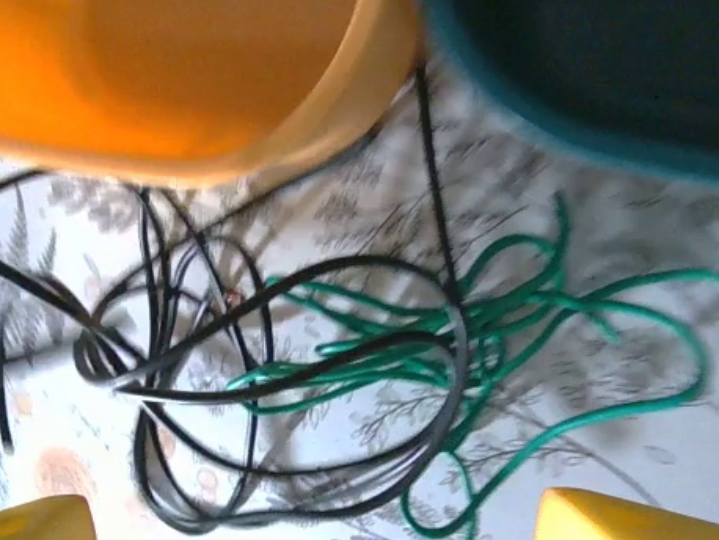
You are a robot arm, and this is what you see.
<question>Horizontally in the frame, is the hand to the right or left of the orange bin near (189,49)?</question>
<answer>right</answer>
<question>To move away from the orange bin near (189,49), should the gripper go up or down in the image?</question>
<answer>down</answer>
